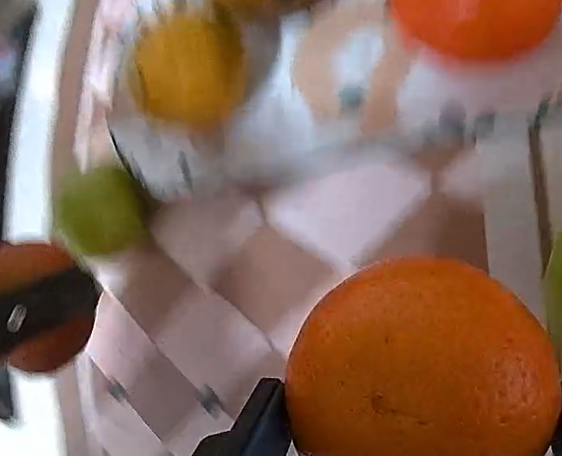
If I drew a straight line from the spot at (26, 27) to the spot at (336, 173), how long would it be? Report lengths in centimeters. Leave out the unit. 42.8
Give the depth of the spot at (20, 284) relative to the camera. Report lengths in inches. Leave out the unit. 6.4
